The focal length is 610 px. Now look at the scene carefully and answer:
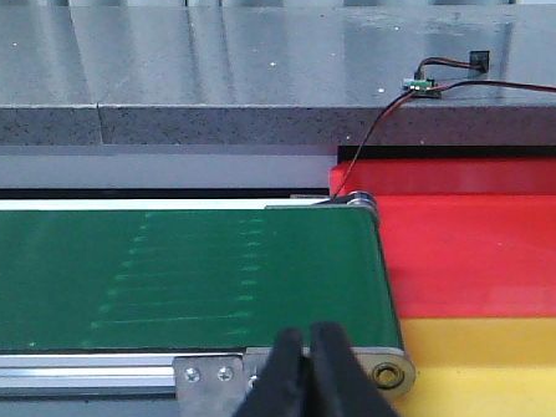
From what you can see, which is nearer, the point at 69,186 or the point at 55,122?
the point at 55,122

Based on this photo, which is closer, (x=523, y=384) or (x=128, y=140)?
(x=523, y=384)

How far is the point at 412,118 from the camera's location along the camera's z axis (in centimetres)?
55.1

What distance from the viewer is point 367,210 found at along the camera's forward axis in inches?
16.54

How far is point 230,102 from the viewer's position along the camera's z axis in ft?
1.867

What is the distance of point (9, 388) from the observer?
0.299 meters

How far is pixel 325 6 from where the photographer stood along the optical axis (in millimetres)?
1164

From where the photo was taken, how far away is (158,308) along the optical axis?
32.5 cm

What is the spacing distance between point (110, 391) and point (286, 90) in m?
0.378

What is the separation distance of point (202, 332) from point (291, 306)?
0.160ft

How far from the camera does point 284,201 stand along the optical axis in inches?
23.41

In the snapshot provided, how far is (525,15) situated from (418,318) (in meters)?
0.783

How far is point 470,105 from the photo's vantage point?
21.46 inches

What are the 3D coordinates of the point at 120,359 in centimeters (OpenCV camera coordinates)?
(-7.4, 7.1, 29.4)

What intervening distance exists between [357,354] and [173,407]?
10.7 centimetres

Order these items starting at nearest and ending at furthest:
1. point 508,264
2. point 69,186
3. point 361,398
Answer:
1. point 361,398
2. point 508,264
3. point 69,186

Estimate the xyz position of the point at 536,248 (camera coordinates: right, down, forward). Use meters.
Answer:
(0.212, 0.033, 0.497)

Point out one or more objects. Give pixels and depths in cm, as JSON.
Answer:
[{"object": "small wired circuit board", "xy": [419, 84], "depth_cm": 58.3}]
